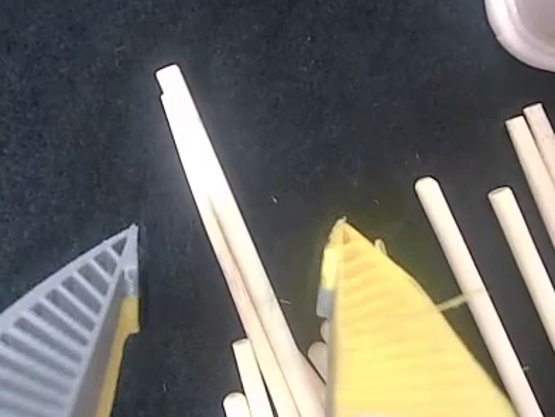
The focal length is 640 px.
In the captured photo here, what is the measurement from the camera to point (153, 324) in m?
0.16

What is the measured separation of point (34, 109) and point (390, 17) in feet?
0.31

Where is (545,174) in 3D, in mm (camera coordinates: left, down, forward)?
(-68, -9, 173)

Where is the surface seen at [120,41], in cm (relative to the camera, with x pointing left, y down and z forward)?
(4.0, -4.2, 15.8)

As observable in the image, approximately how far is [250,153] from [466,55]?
61 mm

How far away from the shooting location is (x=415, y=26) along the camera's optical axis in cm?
16.7

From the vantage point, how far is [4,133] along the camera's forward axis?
15.5 centimetres

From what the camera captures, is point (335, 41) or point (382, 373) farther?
point (335, 41)

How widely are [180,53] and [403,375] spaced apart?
9.5 centimetres

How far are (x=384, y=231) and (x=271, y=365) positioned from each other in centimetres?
4.4

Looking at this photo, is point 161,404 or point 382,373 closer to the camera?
point 382,373

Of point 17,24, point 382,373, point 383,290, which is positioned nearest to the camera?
point 382,373

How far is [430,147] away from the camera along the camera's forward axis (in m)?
0.17

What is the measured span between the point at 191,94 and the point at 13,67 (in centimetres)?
4.6

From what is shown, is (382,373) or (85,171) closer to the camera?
(382,373)

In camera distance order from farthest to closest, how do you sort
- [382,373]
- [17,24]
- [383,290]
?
[17,24], [383,290], [382,373]

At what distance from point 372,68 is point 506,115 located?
0.04m

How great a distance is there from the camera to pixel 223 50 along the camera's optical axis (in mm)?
161

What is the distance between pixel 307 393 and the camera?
0.16 meters

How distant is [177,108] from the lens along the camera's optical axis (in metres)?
0.16

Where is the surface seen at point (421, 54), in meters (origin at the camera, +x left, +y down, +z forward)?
(-0.037, -0.040, 0.168)

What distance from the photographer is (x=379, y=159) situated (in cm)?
16.8

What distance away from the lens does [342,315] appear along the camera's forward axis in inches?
4.84
